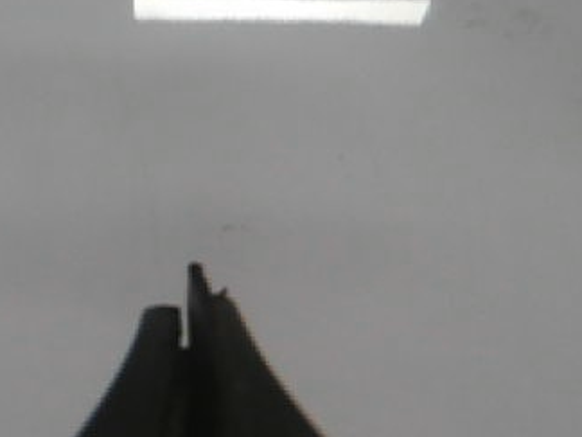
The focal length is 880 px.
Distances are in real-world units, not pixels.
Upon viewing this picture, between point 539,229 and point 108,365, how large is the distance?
0.615 feet

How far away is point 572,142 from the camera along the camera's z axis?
1.230 ft

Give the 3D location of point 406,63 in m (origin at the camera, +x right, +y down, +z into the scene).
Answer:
(0.047, -0.062, 0.362)

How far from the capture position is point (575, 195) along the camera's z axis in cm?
38.0

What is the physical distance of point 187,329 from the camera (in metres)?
0.10

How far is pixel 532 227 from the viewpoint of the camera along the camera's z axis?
0.38 metres

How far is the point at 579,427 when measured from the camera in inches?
15.79

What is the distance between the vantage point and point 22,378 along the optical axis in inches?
14.81

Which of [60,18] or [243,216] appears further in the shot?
[243,216]

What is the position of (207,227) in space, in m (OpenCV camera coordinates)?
(-0.035, 0.004, 0.369)

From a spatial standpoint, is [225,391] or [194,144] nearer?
[225,391]

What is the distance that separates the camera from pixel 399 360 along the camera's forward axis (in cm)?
38.9

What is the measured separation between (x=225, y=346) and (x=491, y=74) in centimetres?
28.8

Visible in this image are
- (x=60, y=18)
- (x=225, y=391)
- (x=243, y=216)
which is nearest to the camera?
(x=225, y=391)

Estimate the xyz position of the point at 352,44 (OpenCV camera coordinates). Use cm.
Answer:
(2.5, -7.0, 35.8)

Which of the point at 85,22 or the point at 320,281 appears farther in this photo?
the point at 320,281

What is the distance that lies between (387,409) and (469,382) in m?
0.04

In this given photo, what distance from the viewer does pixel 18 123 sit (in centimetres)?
35.2

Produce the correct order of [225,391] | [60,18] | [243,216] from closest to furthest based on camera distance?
[225,391] → [60,18] → [243,216]

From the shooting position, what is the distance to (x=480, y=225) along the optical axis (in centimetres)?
37.9

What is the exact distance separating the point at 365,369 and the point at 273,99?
120 mm

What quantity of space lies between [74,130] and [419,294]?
158 millimetres

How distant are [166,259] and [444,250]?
115mm
